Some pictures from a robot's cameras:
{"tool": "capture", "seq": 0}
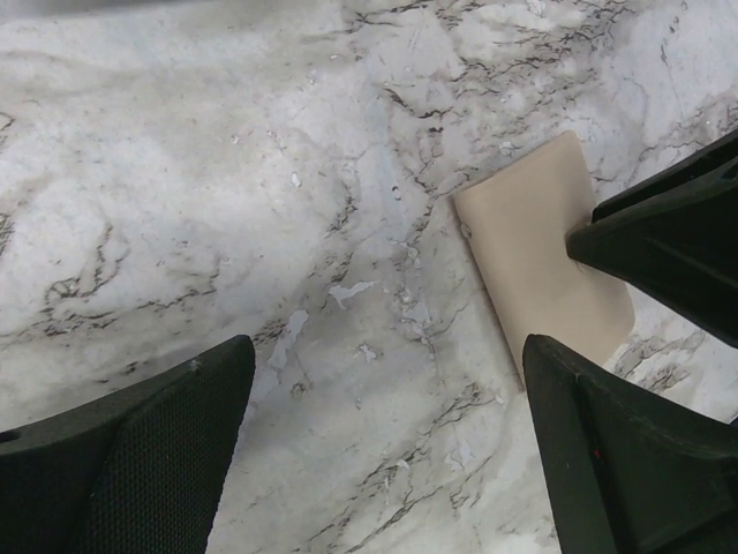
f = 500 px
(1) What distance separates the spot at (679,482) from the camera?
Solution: The spot at (679,482) is at a depth of 62 millimeters.
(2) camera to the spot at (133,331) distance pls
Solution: The distance between the lens and the spot at (133,331) is 158 millimeters.
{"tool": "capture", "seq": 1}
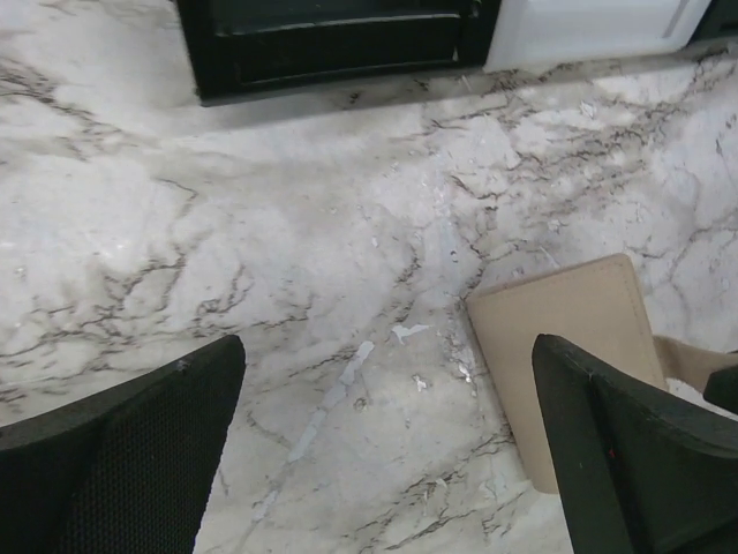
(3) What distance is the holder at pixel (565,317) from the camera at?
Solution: The holder at pixel (565,317) sits 232 millimeters from the camera.
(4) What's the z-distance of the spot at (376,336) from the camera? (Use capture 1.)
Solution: The spot at (376,336) is at a depth of 233 millimeters.
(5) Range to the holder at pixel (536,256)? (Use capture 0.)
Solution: The distance from the camera to the holder at pixel (536,256) comes out to 218 millimeters.
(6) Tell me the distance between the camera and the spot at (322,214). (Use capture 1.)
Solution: From the lens, the spot at (322,214) is about 227 millimeters away.
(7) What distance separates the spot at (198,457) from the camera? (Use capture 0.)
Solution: In camera coordinates, the spot at (198,457) has a depth of 112 millimeters.
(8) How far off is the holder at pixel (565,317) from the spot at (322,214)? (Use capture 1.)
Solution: The Euclidean distance from the spot at (322,214) to the holder at pixel (565,317) measures 124 millimeters.
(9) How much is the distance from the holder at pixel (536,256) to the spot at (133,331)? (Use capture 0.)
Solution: Taking depth into account, the holder at pixel (536,256) and the spot at (133,331) are 160 millimeters apart.
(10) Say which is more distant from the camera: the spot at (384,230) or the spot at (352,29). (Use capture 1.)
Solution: Of the spot at (384,230) and the spot at (352,29), the more distant from the viewpoint is the spot at (384,230).
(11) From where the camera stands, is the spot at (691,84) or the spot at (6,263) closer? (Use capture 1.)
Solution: Of the spot at (691,84) and the spot at (6,263), the lower depth value goes to the spot at (6,263).
